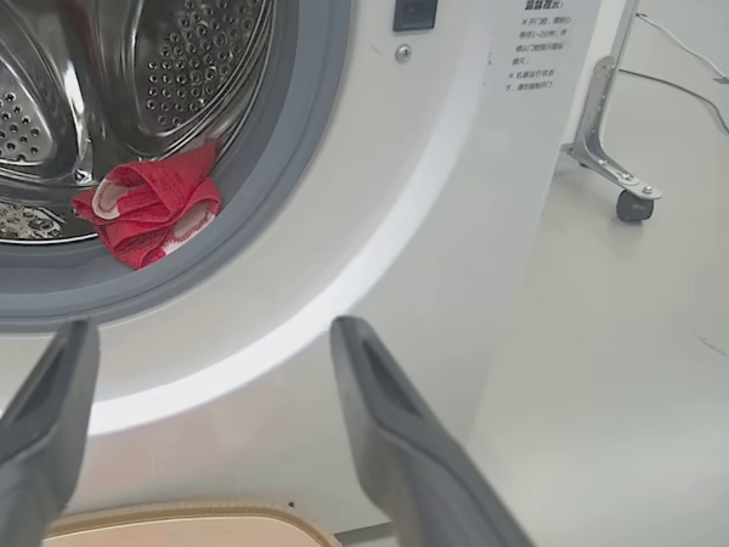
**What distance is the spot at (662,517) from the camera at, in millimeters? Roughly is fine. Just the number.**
601

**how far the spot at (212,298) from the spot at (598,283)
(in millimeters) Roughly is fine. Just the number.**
674

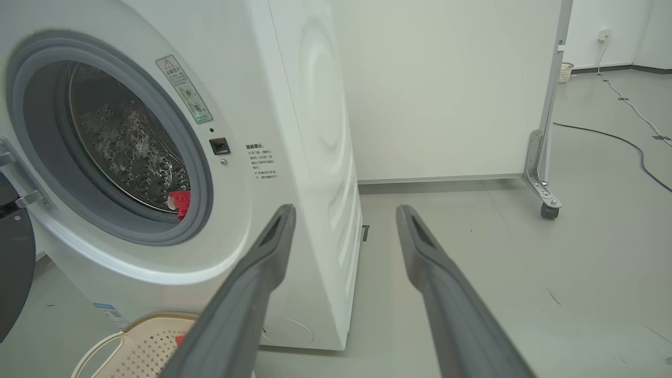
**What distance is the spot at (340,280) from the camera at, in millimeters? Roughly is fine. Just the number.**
464

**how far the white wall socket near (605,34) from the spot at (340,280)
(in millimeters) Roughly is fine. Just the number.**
2896

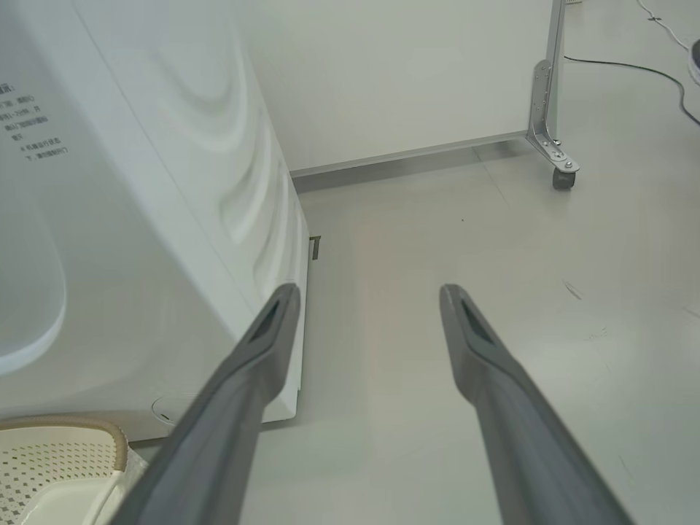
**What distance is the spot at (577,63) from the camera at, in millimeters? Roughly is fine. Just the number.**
1189

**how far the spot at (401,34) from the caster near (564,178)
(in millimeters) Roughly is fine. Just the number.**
418

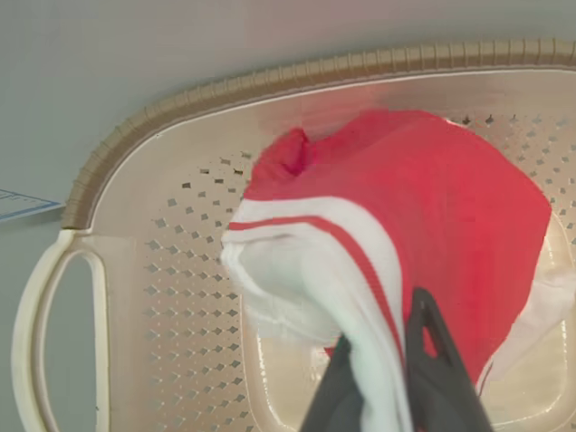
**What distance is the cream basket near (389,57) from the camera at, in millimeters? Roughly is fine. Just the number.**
169

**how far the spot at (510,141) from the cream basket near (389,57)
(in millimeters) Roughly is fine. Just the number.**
78

